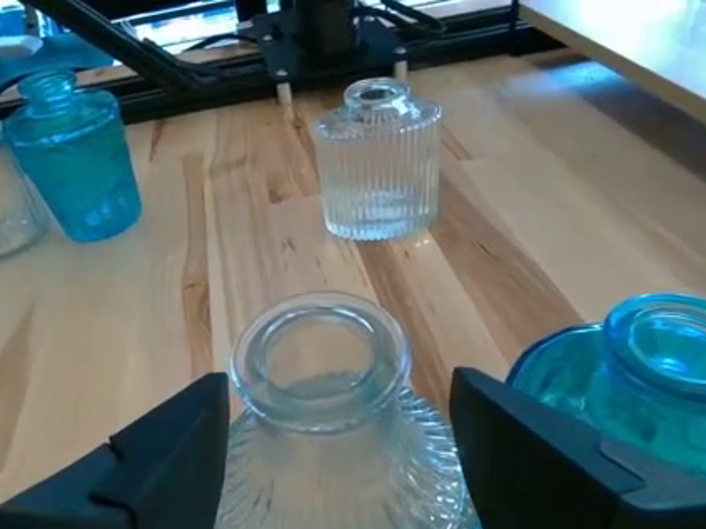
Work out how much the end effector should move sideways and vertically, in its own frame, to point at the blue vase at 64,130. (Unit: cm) 14 left, 4 up
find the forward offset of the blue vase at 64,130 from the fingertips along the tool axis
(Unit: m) 0.23
